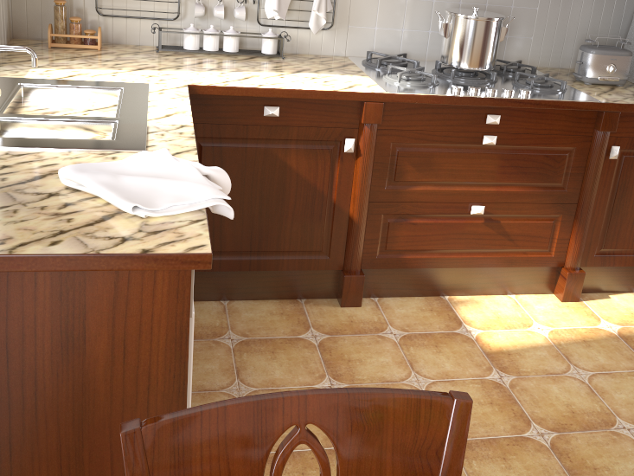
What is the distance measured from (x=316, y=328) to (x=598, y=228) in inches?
46.8

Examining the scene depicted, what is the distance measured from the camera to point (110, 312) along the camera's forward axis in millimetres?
1328

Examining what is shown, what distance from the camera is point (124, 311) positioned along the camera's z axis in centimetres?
133

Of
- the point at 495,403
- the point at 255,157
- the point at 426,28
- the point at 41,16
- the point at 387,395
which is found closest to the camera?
the point at 387,395

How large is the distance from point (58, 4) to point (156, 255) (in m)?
1.75

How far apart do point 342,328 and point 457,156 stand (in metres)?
0.73

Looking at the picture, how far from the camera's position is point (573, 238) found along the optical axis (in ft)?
9.69

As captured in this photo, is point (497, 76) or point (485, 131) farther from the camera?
point (497, 76)

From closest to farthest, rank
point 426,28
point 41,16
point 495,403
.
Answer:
point 495,403 → point 41,16 → point 426,28

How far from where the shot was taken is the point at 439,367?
2.54m

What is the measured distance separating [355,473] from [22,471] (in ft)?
2.89

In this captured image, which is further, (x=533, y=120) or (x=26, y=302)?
(x=533, y=120)

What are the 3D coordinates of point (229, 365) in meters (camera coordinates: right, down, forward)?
(-0.27, 0.40, 2.45)

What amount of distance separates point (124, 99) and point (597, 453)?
1671mm

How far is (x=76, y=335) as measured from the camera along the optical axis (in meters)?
1.33

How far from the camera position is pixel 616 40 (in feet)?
10.7

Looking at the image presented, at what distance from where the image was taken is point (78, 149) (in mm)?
1725

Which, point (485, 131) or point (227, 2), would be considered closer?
point (485, 131)

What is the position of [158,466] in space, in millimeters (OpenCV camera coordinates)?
(-142, 205, 709)

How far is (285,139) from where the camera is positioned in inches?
102

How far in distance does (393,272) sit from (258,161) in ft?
2.29

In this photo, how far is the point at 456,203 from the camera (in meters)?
2.80

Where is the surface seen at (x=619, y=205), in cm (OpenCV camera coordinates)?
(118, -13, 294)
